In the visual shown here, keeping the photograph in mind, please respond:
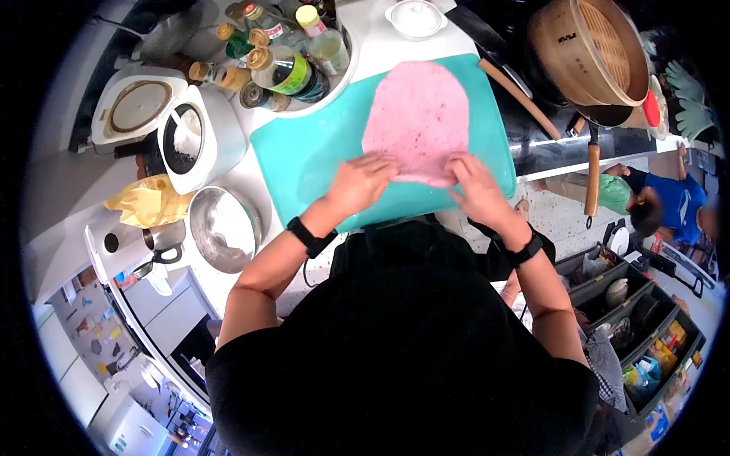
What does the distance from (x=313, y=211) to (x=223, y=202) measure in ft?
3.31

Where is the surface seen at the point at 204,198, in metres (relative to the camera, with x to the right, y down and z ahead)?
(-0.503, -0.086, 0.534)

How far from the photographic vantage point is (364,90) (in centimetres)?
47.6

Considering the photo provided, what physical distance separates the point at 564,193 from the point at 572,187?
7.2cm

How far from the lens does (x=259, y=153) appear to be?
21.16 inches

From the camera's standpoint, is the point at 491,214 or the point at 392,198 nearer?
the point at 491,214

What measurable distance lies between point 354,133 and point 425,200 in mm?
223

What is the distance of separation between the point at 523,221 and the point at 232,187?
68.7 cm

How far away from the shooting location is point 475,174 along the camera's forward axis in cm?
35.4

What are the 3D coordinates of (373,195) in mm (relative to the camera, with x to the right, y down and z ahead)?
(-8, -54, 379)

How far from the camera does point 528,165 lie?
19.47 inches

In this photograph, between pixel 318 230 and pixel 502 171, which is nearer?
pixel 318 230

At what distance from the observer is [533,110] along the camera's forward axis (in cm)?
41.5

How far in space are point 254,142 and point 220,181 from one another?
0.15 metres

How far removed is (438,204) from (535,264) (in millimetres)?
271

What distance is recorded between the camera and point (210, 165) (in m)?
0.41

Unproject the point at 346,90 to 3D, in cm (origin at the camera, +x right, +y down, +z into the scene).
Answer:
(-7.5, -32.2, 47.9)

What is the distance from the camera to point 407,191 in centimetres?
52.2

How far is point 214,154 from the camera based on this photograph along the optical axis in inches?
15.69

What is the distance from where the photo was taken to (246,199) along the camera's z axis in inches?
22.05
